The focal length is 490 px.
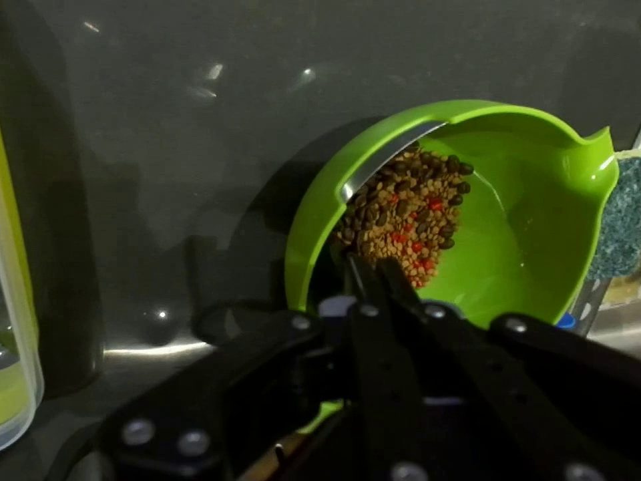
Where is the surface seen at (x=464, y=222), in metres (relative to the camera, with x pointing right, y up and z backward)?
(0.102, 0.013, -0.357)

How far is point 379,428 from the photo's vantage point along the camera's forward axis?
80 millimetres

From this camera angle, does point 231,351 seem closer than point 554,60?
Yes

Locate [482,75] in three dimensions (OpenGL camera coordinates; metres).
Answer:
(0.106, 0.108, -0.329)

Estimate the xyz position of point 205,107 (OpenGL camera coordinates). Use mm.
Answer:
(-64, 74, -270)

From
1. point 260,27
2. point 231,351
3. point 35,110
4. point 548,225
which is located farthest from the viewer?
point 548,225

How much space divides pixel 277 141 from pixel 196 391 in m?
0.220

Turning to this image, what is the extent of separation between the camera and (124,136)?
26.1cm

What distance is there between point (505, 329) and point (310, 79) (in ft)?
0.678

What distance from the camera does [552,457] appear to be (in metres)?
0.075

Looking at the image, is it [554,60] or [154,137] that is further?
[554,60]

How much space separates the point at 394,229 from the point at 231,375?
9.47 inches

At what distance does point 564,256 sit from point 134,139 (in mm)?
272

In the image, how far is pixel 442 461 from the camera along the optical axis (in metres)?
0.076

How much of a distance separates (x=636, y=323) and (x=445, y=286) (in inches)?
23.23

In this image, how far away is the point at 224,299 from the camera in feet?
1.088

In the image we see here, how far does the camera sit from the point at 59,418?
0.325 m

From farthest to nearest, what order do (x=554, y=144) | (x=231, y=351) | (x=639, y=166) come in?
1. (x=639, y=166)
2. (x=554, y=144)
3. (x=231, y=351)

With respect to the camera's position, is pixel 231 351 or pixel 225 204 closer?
pixel 231 351

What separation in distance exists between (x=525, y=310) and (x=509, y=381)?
26.1cm

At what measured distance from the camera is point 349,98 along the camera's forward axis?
30.0 cm

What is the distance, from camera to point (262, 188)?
1.003 ft

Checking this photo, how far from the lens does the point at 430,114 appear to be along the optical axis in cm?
23.7
